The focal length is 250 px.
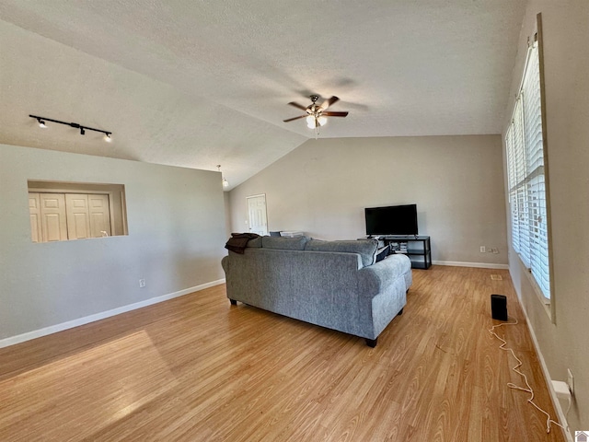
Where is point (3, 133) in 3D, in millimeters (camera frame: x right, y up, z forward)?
(-3571, 1066, 3076)

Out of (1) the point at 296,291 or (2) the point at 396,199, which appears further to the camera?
(2) the point at 396,199

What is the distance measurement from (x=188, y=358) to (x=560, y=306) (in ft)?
8.60

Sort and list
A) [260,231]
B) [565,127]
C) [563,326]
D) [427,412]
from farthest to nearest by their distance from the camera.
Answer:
[260,231] → [427,412] → [563,326] → [565,127]

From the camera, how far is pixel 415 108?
3.14 m

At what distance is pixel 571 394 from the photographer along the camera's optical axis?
1.15m

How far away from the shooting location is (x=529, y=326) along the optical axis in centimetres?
231

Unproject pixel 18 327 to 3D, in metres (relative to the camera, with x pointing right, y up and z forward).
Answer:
(-3.10, -1.20, 2.82)

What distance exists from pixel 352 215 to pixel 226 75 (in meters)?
4.42

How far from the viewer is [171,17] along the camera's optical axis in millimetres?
1774

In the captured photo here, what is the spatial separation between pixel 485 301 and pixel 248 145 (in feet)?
16.3

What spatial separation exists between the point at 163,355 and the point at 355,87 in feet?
10.7

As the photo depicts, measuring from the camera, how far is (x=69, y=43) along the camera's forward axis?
2.31 meters

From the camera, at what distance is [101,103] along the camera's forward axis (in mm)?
3164

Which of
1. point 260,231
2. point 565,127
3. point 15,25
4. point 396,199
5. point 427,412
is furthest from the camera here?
point 260,231

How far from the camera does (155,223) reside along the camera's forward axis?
4.02m

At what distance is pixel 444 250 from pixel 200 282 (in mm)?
4885

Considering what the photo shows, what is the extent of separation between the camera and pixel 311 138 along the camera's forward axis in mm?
6496

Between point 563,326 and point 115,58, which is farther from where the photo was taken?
point 115,58

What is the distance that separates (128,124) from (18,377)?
10.1 ft

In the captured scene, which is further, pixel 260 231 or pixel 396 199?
pixel 260 231

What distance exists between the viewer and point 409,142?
5.36 m

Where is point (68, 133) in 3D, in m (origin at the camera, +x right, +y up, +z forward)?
(-3.09, 1.19, 3.43)
